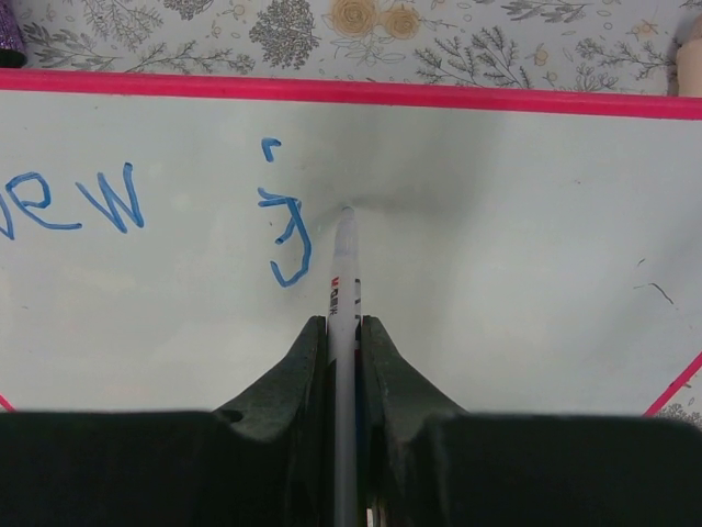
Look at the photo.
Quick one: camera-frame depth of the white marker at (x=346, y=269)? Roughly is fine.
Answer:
The depth is 6 inches.
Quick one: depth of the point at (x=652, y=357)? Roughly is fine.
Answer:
The depth is 9 inches.
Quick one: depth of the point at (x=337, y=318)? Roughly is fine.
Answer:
The depth is 5 inches.
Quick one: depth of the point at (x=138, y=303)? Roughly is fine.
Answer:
The depth is 9 inches.
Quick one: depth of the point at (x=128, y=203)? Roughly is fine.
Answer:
The depth is 7 inches.
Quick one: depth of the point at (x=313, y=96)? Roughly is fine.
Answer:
The depth is 6 inches.
